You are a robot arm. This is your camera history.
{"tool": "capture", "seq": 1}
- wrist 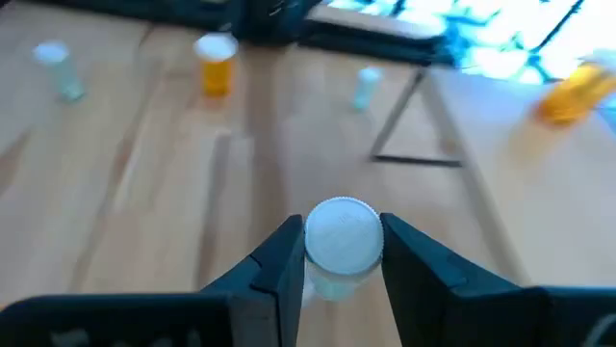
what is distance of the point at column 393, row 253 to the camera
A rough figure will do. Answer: approx. 87 mm
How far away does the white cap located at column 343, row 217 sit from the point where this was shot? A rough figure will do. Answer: approx. 101 mm
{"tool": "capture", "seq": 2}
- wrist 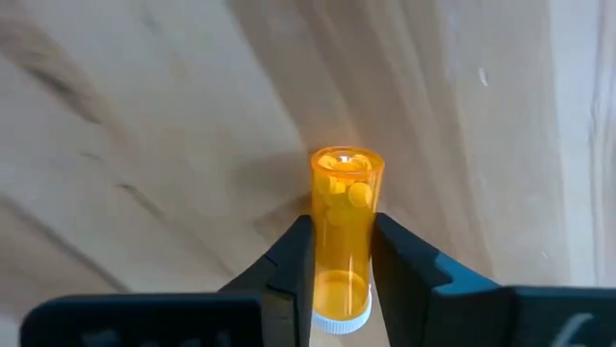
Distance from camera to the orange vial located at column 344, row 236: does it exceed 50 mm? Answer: yes
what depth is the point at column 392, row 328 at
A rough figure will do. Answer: approx. 81 mm
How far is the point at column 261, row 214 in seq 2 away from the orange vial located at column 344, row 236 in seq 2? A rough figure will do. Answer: approx. 35 mm
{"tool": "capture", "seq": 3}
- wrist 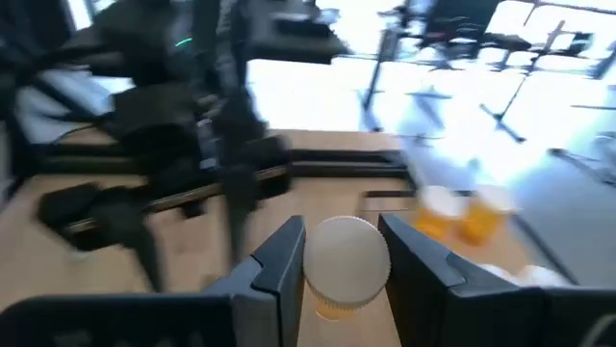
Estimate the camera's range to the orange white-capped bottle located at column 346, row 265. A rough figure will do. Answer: approx. 85 mm
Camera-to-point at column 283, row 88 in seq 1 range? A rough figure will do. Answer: approx. 462 mm
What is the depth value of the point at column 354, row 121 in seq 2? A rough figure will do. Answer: approx. 105 mm
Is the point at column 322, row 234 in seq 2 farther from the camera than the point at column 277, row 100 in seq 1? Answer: no
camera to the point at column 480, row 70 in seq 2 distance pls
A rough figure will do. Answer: approx. 103 mm
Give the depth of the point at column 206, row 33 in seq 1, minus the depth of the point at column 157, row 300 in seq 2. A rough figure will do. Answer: 463 mm
